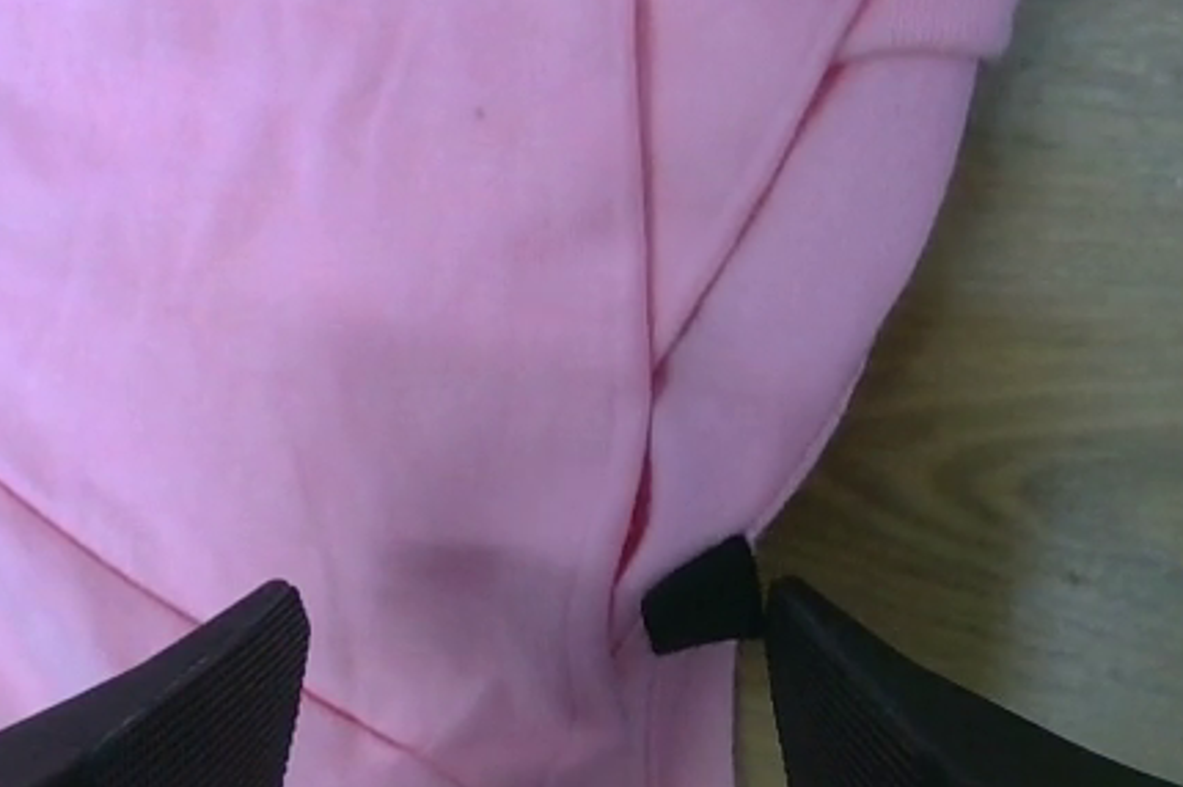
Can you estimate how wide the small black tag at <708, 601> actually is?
1.6 cm
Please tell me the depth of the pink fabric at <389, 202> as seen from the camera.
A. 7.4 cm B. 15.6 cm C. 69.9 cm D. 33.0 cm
B
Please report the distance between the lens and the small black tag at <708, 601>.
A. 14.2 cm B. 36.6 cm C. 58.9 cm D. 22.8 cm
A
